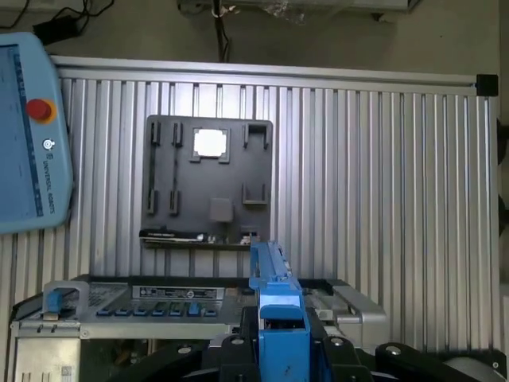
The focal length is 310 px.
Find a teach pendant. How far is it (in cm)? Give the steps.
Pixel: (27, 135)
Endpoints: (36, 37), (36, 228)
Span in the image = 228 - 37 = 191 px
Actual span ≈ 29.0 cm
Depth = focal length * actual span / span in the image = 310 * 29.0 / 191 = 47.1 cm
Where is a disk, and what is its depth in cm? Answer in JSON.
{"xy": [172, 236], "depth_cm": 43.0}
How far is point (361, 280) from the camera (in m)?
0.53
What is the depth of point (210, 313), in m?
0.37
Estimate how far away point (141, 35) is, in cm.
135.7
